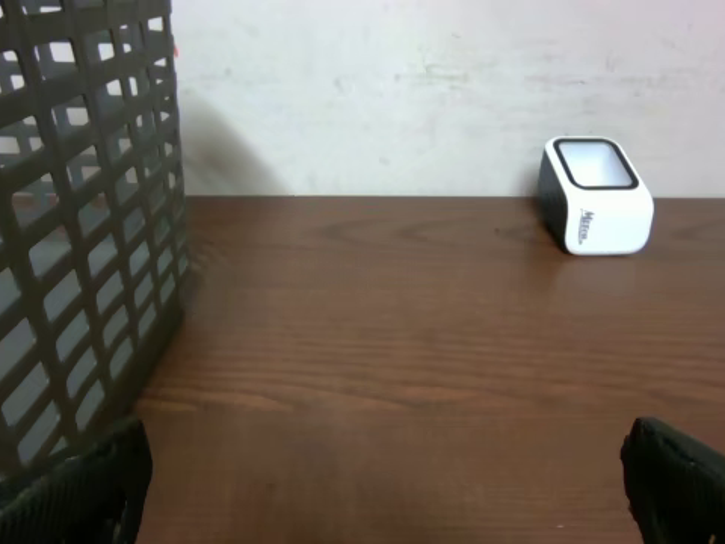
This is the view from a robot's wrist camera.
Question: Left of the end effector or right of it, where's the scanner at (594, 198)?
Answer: right

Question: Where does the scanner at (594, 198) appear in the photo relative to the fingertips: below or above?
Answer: above

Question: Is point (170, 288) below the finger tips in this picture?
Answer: no

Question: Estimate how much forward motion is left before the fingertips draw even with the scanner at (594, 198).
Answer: about 38.6 cm

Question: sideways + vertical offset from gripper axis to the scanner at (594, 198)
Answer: right by 20.4 cm, then down by 7.2 cm

